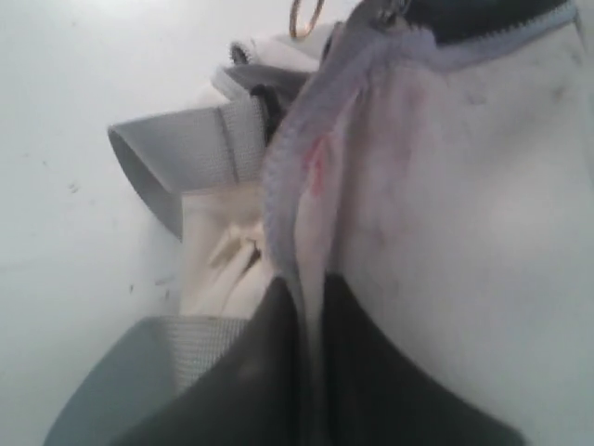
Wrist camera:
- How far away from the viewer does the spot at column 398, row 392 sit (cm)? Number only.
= 7
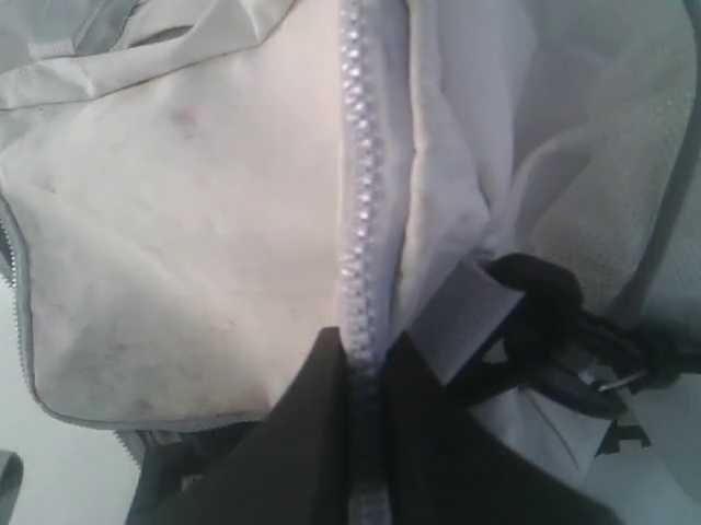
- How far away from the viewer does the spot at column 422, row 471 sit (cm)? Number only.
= 7
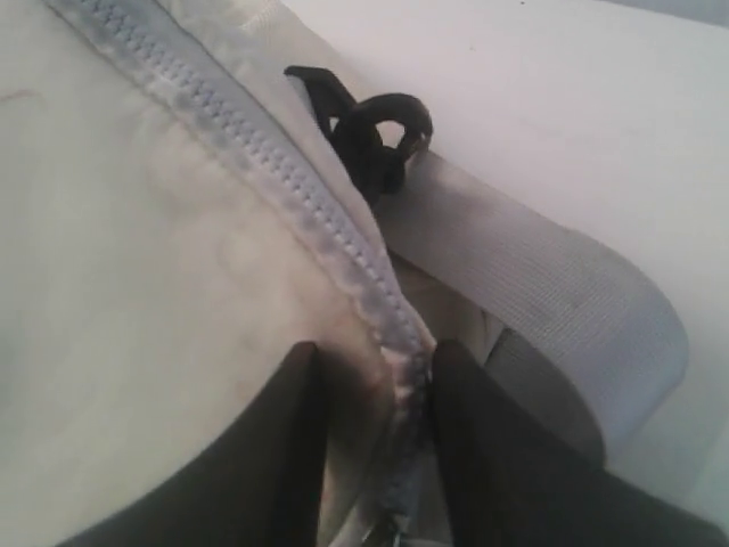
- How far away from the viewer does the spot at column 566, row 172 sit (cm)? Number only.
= 23
